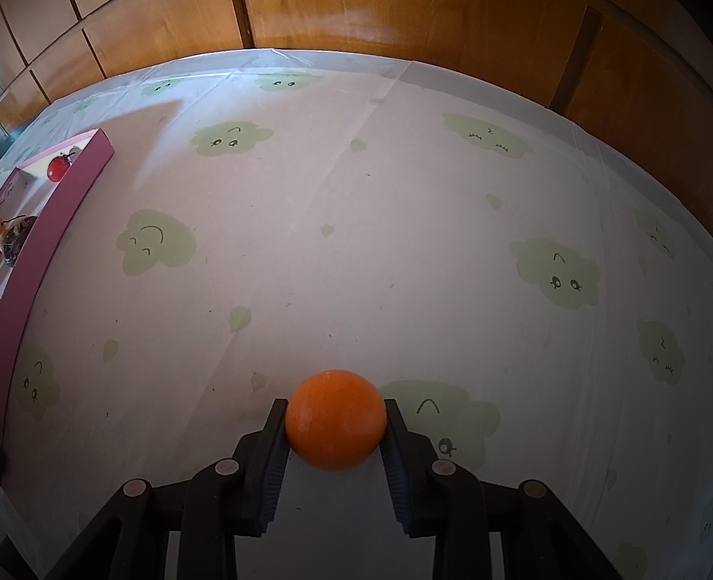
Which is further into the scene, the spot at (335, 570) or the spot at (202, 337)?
spot at (202, 337)

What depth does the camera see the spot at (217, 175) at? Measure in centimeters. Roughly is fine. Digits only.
18

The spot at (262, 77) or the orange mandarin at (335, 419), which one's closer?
orange mandarin at (335, 419)

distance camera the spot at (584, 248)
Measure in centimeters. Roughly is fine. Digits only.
16

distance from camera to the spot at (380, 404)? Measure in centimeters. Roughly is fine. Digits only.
10

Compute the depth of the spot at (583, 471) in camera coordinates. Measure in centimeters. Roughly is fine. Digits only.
10

